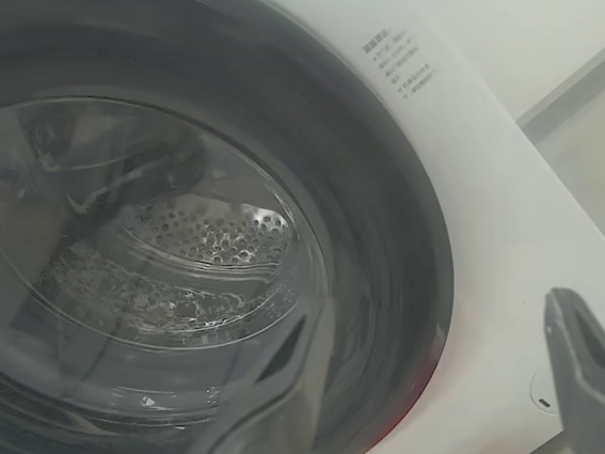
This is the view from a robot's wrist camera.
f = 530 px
Query: Work out whether pixel (143, 200) or pixel (84, 11) is the more distant one.
Result: Pixel (143, 200)
Query: is pixel (40, 108) further away than 100 centimeters from cam
Result: No
Query: What's the distance to pixel (113, 287) from the camera position?
Result: 51.0 centimeters
Query: Distance of pixel (234, 221) from camera < 110 centimeters?
Result: Yes
Query: how far away is pixel (268, 307) from the camera in this shot
Result: 52.4 centimeters
Query: From this vantage point, how far off is pixel (36, 358)?
Result: 48.7 centimeters
Query: how far apart pixel (268, 307) and pixel (143, 200)
Result: 14.4 centimeters
Query: Measure the straight-line distance from pixel (40, 108) to pixel (234, 221).
Result: 15.8 centimeters
